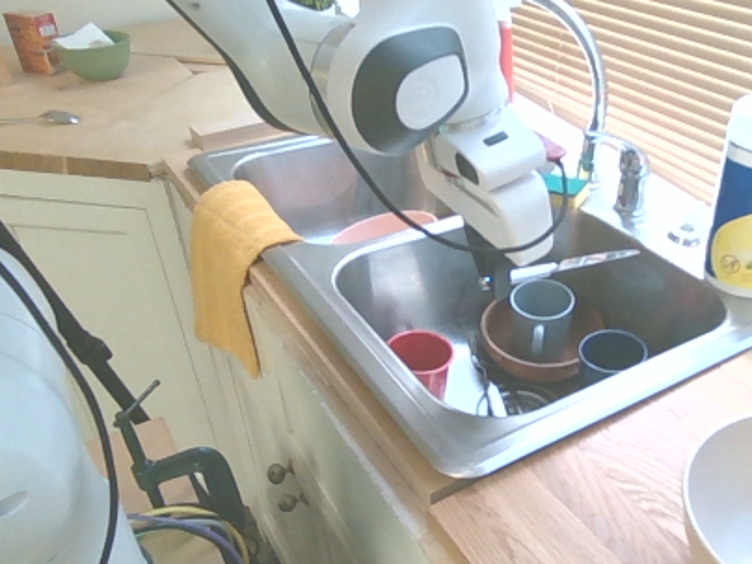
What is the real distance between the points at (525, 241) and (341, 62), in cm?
21.1
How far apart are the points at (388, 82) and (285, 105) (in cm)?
10.3
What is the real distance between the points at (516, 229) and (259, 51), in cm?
24.5
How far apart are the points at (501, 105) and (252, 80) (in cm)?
20.3
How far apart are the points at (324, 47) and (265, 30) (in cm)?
5.7
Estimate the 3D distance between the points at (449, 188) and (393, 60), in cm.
21.6
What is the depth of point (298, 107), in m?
0.559
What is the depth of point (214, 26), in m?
0.522
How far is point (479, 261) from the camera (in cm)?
76.3
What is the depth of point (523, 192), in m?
0.620
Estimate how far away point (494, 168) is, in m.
0.601
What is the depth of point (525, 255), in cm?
64.4
